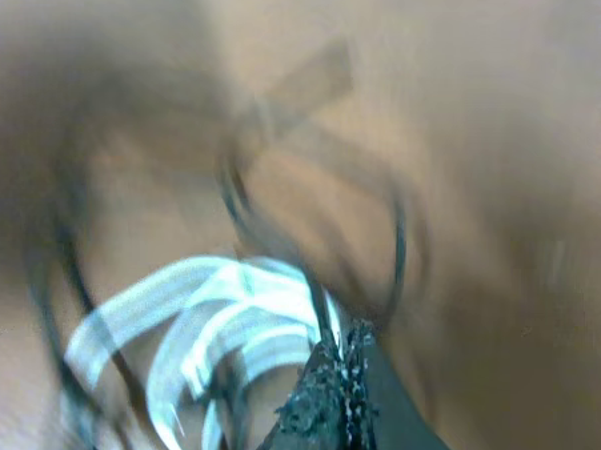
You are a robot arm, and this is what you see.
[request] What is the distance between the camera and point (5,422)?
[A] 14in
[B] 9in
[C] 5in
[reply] B
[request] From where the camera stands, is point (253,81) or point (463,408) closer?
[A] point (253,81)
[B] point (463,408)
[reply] B
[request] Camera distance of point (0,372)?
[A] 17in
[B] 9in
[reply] B
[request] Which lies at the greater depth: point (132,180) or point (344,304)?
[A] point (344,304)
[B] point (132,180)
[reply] B
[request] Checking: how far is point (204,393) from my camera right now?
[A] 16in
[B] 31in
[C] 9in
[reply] C
